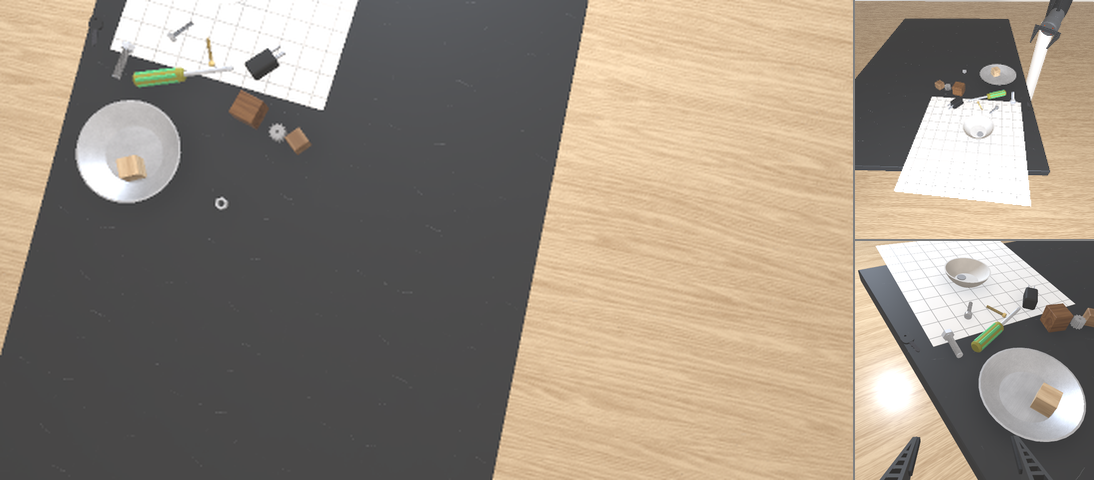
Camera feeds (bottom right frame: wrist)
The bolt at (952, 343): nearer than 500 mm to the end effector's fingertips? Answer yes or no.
yes
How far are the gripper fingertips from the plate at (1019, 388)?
205 mm
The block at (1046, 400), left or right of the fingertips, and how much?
111 mm right
